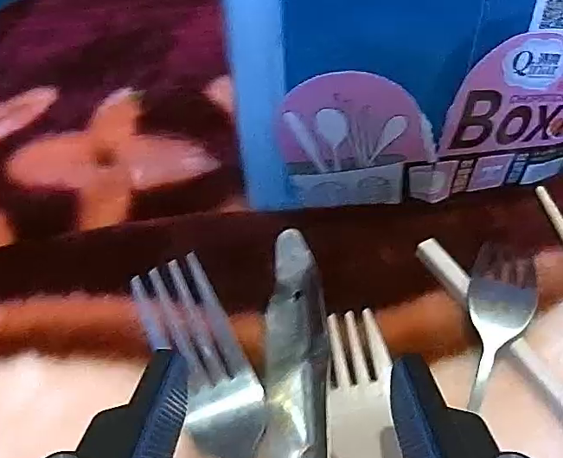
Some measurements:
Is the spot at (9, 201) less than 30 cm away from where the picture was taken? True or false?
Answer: true
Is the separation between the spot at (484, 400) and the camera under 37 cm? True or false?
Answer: true
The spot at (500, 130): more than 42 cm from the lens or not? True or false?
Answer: false
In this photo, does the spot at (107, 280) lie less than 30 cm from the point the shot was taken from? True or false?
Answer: true
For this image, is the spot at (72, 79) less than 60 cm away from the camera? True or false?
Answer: true
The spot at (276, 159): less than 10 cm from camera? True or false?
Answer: false
